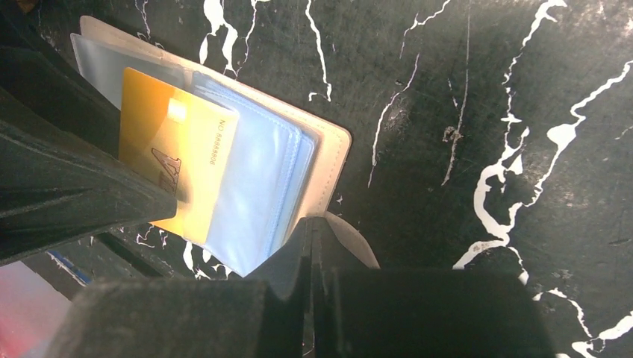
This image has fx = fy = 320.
- How far from the camera would you say pixel [30, 230] is? Answer in m.
= 0.128
- Could you tell me how far apart pixel [516, 152] and pixel [30, 230] really are? Answer in m.
= 0.185
- Can you measure pixel [150, 328] to pixel [85, 42]? Answer in m.
= 0.203
- Where along the depth axis is pixel [516, 152], counting from the camera? Answer in m.
= 0.107
- Distance of pixel [150, 328] from the lens? Answer in m.
= 0.030
- From this vantage point, how far off is pixel [455, 188]? Answer in m.
= 0.120
